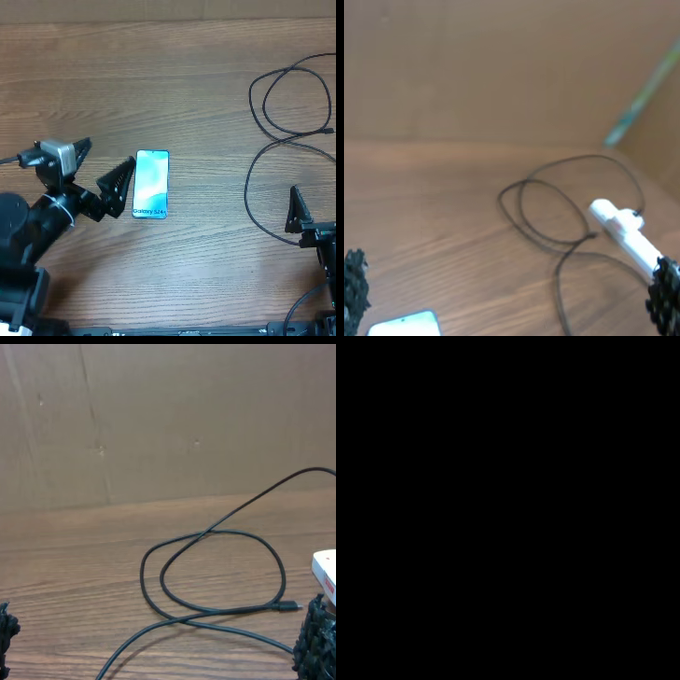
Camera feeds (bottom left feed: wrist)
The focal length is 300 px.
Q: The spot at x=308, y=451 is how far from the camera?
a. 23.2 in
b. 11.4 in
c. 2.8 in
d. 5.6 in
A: a
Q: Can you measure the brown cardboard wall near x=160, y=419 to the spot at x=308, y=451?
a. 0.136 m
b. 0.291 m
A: b
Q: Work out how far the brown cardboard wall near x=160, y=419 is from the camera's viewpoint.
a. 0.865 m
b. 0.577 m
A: b
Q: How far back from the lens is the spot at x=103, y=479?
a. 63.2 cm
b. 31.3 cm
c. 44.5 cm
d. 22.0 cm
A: a
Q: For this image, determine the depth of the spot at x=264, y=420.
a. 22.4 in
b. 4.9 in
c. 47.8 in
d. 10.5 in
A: a
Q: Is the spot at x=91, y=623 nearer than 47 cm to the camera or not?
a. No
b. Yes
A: b
